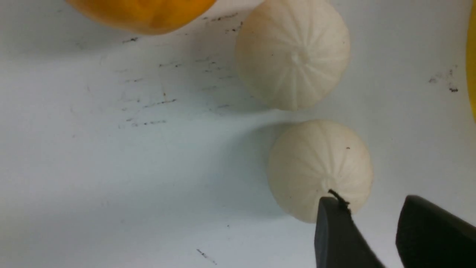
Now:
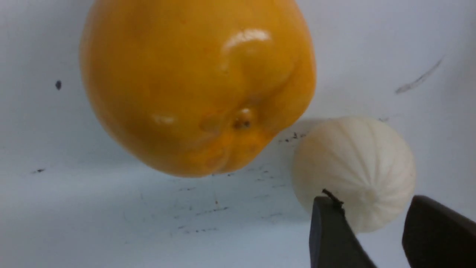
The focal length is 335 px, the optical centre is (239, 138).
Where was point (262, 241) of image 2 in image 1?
[210, 133]
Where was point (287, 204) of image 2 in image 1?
[234, 96]
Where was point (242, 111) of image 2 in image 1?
out of view
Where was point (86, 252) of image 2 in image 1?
[32, 147]
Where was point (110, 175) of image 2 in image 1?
[55, 65]
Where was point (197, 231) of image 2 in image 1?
[145, 124]
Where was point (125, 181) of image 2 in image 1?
[71, 71]
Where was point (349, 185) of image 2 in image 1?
[284, 46]
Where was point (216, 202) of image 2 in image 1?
[164, 94]
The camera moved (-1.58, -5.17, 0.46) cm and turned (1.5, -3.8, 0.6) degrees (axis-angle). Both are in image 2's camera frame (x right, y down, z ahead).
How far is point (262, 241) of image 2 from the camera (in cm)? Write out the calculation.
Match in image 1: (210, 133)
Lens distortion: small
Corrected for the turn = (210, 133) rotated by (-1.5, 3.8, -0.6) degrees = (232, 142)
Parallax in y = 142 - 241 = -99 px
Pixels from centre = 142 - 138 = 4 px
Depth = (focal length * move down - pixels from centre * move ahead) / parallax = (335 * (-5.17) - 4 * 0.46) / (-99) = (-1731.95 - 1.84) / (-99) = -1733.79 / (-99) = 17.5 cm
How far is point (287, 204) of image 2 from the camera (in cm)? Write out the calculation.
Match in image 1: (234, 96)
Lens distortion: small
Corrected for the turn = (234, 96) rotated by (-1.5, 3.8, -0.6) degrees = (256, 105)
Parallax in y = 105 - 204 = -99 px
Pixels from centre = 105 - 138 = -33 px
Depth = (focal length * move down - pixels from centre * move ahead) / parallax = (335 * (-5.17) - (-33) * 0.46) / (-99) = (-1731.95 - (-15.18)) / (-99) = -1716.77 / (-99) = 17.3 cm
